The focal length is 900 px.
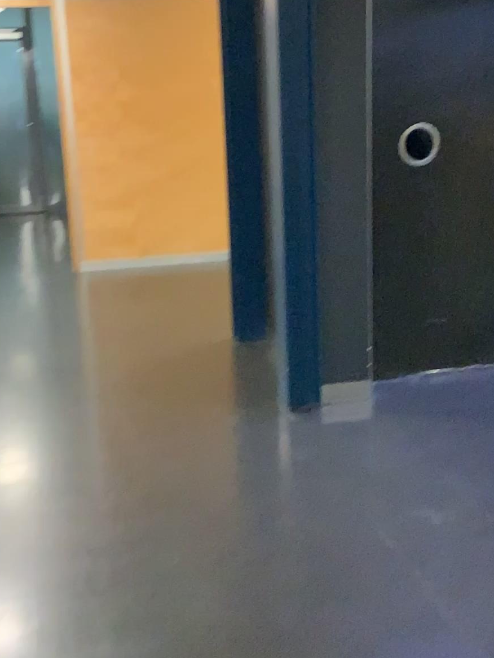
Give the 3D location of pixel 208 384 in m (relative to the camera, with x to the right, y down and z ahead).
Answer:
(-0.19, 0.27, 4.44)

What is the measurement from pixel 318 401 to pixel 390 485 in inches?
31.5

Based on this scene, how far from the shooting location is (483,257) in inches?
167

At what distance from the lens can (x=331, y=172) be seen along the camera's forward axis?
12.3 ft

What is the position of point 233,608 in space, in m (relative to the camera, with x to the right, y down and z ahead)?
(-0.03, 0.76, 2.50)

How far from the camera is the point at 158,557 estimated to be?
278cm

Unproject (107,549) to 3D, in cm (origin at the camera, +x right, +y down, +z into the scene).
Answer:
(-43, 68, 284)

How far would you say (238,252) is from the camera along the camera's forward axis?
151 inches

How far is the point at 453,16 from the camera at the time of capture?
3876mm

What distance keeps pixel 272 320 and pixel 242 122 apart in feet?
2.79

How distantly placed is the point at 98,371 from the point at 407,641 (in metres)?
2.65

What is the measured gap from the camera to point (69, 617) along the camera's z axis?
2490mm

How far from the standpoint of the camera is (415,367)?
14.2ft

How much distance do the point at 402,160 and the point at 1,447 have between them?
2129 mm

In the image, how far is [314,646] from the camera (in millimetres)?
2324

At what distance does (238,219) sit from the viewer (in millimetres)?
3828
